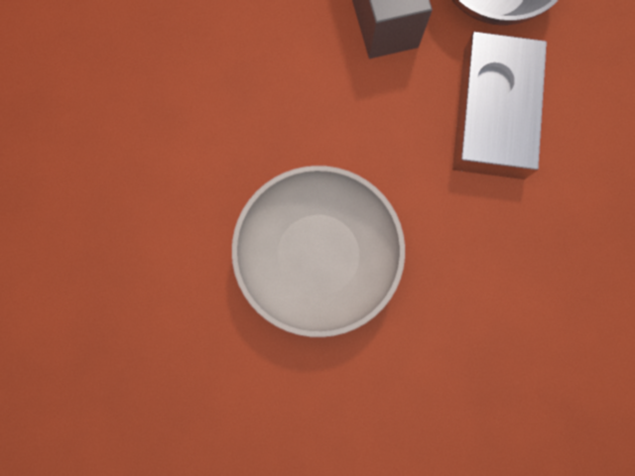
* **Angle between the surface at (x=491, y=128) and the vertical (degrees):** 90 degrees
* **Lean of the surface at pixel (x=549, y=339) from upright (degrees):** 90 degrees
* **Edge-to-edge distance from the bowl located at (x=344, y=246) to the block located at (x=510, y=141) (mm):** 57 mm
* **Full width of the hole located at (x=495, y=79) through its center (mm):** 25 mm
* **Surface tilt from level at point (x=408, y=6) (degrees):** 0 degrees
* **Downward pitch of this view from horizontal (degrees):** 80 degrees
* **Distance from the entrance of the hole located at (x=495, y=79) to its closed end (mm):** 6 mm
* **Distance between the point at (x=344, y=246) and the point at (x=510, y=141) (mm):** 128 mm
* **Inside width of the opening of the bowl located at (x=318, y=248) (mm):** 101 mm
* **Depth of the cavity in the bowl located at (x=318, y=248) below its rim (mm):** 26 mm
